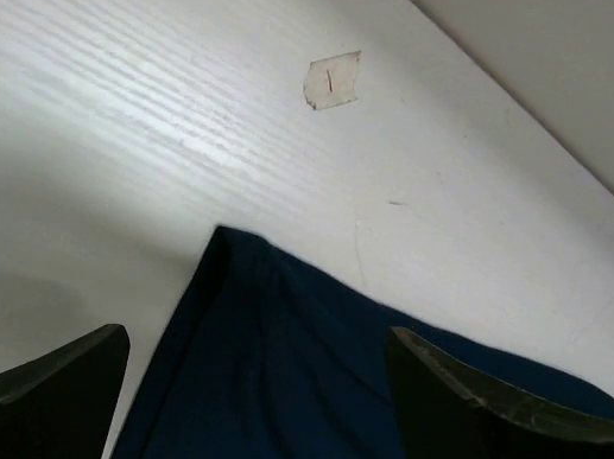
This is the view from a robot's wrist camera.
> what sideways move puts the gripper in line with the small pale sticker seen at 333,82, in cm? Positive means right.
3.3
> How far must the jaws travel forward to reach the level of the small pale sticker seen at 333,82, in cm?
12.4
